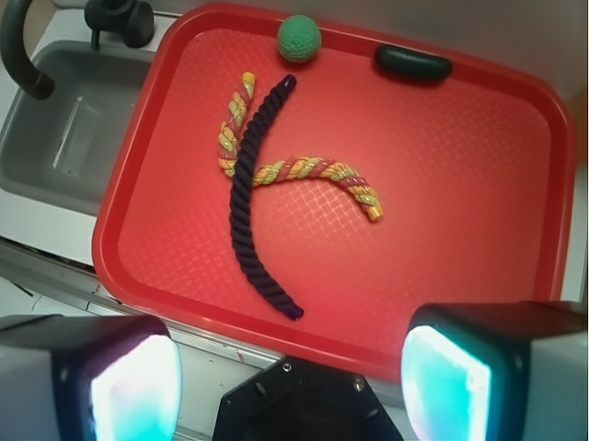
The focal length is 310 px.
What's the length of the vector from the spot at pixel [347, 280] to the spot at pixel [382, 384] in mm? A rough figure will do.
92 millimeters
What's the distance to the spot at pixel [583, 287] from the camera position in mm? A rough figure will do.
257 millimeters
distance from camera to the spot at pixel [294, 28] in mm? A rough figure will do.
268 millimeters
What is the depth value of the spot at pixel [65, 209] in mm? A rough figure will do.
293 millimeters
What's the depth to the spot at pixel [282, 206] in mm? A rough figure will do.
274 millimeters
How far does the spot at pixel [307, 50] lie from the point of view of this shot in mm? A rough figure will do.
274 millimeters
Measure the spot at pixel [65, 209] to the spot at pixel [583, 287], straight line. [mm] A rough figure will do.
510 millimeters
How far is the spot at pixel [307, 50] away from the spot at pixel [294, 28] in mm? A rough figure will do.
24 millimeters
